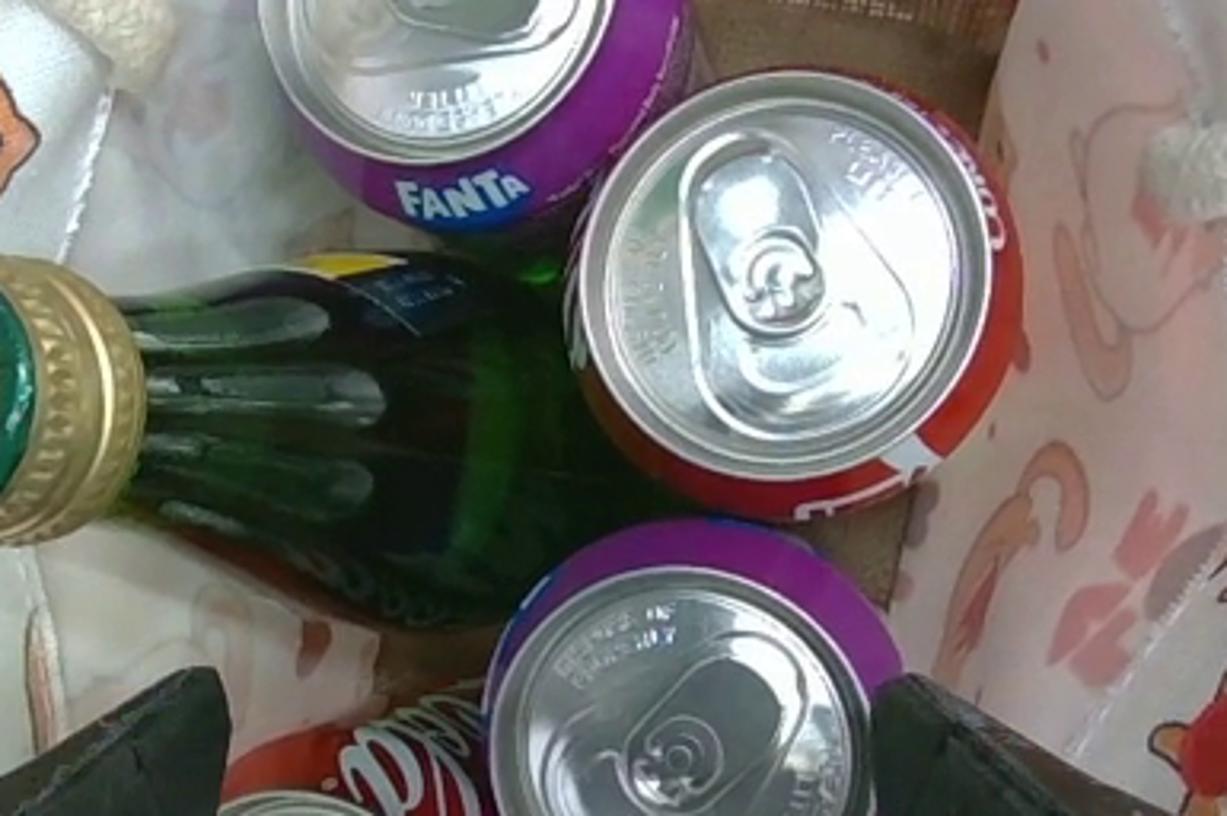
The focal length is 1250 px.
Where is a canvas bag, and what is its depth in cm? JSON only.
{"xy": [1174, 460], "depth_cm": 16.2}
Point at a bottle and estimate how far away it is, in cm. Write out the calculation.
Position in the image: (368, 428)
Endpoints: (246, 272), (246, 568)
Size in the image = 568 − 272 = 296 px
Physical size ≈ 4.0 cm
Distance from the camera = focal length × physical size / size in the image = 1250 × 4.0 / 296 = 16.9 cm
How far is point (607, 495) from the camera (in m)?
0.213
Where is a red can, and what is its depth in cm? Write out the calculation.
Position in the image: (798, 259)
Endpoints: (725, 511), (868, 82)
Size in the image = √((868 − 725)² + (511 − 82)²) = 452 px
Physical size ≈ 6.1 cm
Distance from the camera = focal length × physical size / size in the image = 1250 × 6.1 / 452 = 16.9 cm
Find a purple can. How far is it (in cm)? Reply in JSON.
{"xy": [686, 677], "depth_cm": 17.4}
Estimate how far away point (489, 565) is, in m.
0.201
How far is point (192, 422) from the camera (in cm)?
14.6
